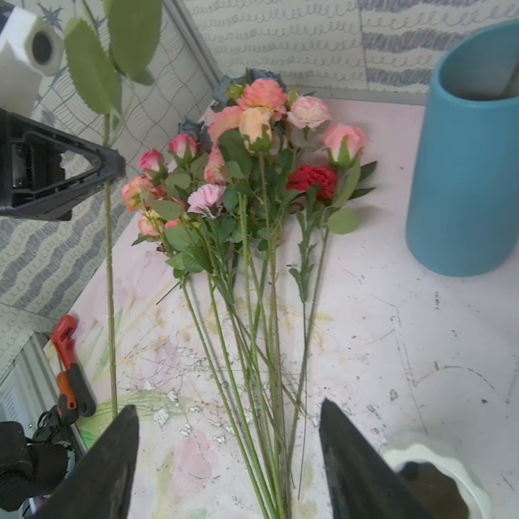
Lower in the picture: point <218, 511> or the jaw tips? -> Point <218, 511>.
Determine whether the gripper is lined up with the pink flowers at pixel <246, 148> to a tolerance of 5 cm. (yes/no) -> Yes.
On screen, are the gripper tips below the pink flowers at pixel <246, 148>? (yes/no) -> Yes.
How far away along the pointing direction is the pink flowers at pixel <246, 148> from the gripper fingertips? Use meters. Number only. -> 0.378
